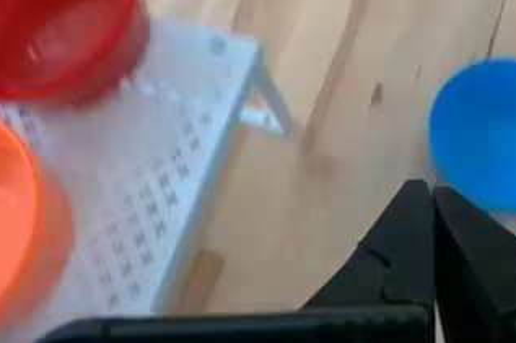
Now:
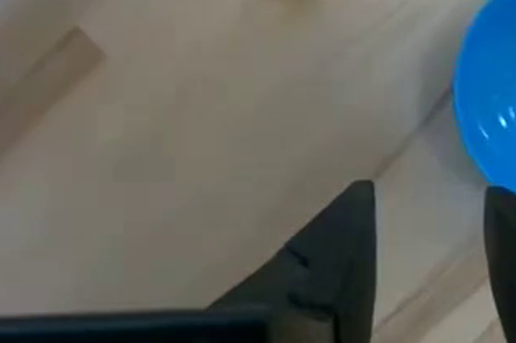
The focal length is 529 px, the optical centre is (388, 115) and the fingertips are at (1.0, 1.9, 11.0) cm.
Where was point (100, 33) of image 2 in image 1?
[218, 245]
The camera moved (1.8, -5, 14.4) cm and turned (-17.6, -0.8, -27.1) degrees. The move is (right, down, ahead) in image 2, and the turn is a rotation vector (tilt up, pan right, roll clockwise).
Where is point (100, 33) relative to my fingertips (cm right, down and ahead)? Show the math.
In image 1: (218, 245)
Lens distortion: small
With the camera's turn undone = (218, 245) rotated by (17.6, 0.8, 27.1) degrees = (224, -3)
Disparity in x = 224 − 100 = 124 px
Pixels from centre = 224 − 388 = -164 px
Depth = (focal length × move right − pixels from centre × move ahead) / disparity = (529 × 1.8 − (-164) × 14.4) / 124 = (952.2 − (-2361.6)) / 124 = 3313.8 / 124 = 26.7 cm
Right of the camera ≈ -14.7 cm
Down from the camera ≈ -4.2 cm
Offset = (right, down, depth) − fingertips = (-14.7, -4.2, 26.7) − (1.0, 1.9, 11.0) = (-15.7, -6.1, 15.7) cm
Between the fingers? no
